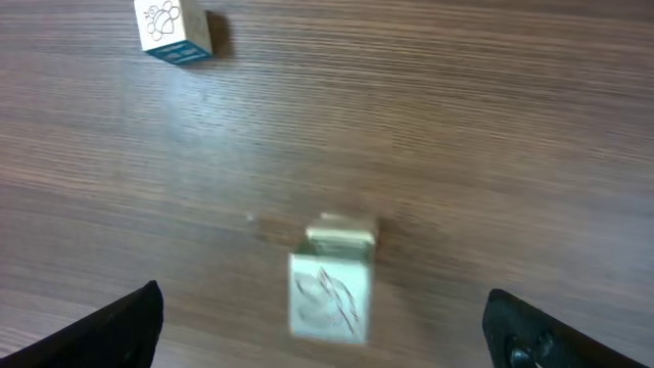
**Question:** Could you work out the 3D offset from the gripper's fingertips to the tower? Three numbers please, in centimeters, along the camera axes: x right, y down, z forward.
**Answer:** 0.2, 0.5, 2.6

